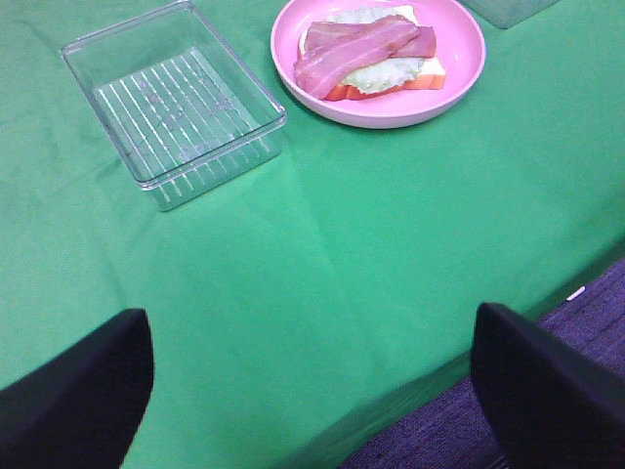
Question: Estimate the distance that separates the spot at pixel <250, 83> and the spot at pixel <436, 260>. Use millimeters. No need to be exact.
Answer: 225 millimetres

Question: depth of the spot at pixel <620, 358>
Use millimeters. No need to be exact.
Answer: 1125 millimetres

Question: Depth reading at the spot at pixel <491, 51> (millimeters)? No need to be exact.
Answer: 514 millimetres

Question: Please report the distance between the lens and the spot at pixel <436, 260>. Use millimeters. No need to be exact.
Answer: 387 millimetres

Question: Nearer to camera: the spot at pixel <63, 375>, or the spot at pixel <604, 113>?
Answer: the spot at pixel <63, 375>

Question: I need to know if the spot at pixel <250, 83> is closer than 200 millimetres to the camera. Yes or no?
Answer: no

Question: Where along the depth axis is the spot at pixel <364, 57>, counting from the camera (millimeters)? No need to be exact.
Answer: 462 millimetres

